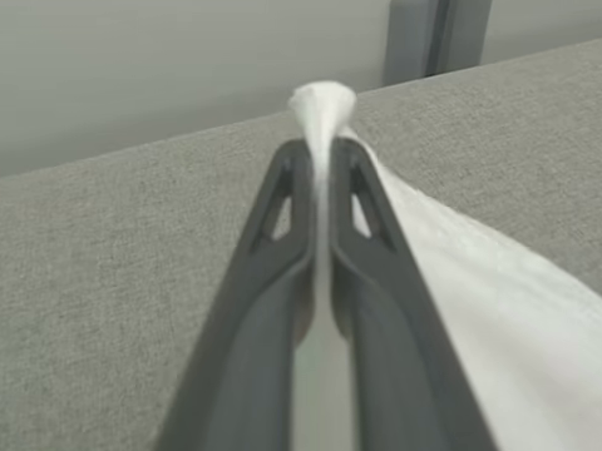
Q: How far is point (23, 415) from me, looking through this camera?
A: 20 centimetres
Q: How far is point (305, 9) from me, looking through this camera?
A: 55 centimetres
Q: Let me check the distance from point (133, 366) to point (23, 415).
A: 3 centimetres
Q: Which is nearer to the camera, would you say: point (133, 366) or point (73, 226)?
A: point (133, 366)
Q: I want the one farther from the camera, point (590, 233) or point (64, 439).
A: point (590, 233)
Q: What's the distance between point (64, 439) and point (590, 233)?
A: 19 centimetres
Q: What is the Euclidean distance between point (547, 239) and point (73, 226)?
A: 18 centimetres
